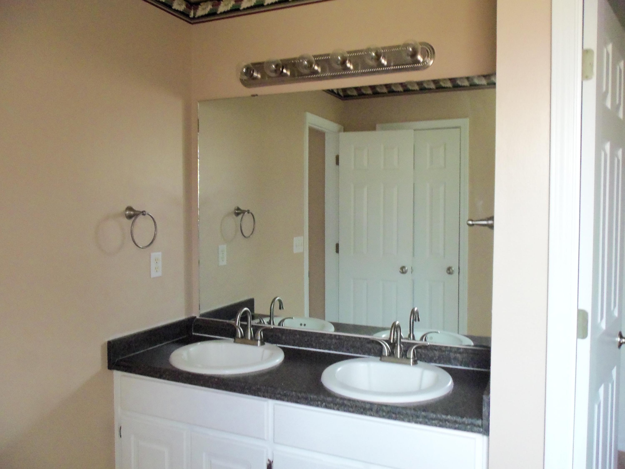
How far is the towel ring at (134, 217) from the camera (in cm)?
226.4
